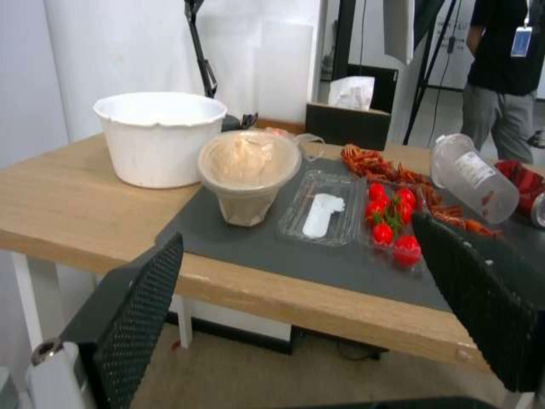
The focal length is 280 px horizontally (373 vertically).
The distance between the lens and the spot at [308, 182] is 21 in.
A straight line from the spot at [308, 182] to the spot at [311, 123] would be 11 in long.
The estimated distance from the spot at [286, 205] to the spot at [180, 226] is 7 in.
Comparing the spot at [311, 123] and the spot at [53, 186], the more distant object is the spot at [311, 123].
